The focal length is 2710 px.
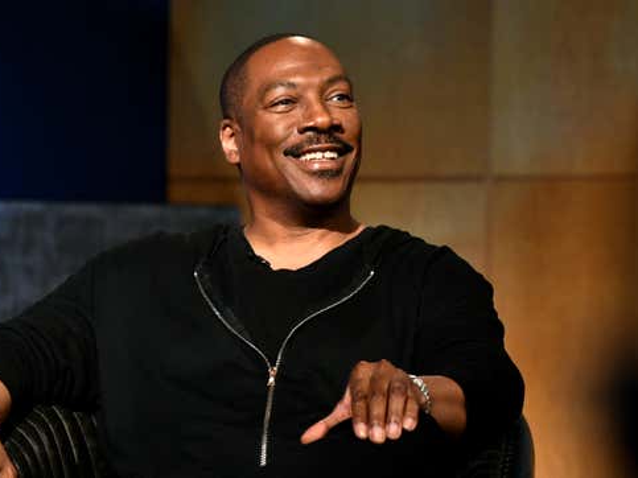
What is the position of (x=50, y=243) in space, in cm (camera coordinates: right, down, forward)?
(-68, 1, 686)

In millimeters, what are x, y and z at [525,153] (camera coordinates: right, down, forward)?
(484, -200, 6363)

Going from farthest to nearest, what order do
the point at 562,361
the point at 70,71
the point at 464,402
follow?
the point at 70,71, the point at 562,361, the point at 464,402

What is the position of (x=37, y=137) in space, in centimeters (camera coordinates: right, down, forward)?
(-81, -29, 779)

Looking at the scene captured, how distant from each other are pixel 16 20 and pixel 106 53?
43 centimetres

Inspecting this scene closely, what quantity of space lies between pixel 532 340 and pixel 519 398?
1952 mm

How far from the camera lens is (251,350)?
4749mm

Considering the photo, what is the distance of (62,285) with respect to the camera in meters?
5.14

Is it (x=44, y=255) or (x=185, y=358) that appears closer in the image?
(x=185, y=358)

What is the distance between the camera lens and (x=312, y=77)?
5024 mm

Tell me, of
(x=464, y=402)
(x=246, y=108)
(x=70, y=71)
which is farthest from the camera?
(x=70, y=71)

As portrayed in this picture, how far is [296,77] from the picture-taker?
198 inches

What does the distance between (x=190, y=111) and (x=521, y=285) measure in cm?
183

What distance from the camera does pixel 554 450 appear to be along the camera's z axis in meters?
6.29

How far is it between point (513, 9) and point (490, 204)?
0.48 metres

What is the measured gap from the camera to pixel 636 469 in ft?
19.3

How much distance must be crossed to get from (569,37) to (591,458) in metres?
0.95

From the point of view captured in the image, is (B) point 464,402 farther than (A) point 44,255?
No

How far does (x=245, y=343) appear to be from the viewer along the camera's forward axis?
4.76m

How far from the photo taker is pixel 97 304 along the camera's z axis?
16.6 feet

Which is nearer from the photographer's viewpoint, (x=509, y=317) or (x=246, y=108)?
(x=246, y=108)

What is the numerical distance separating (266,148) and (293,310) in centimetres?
40

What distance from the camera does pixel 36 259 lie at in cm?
685
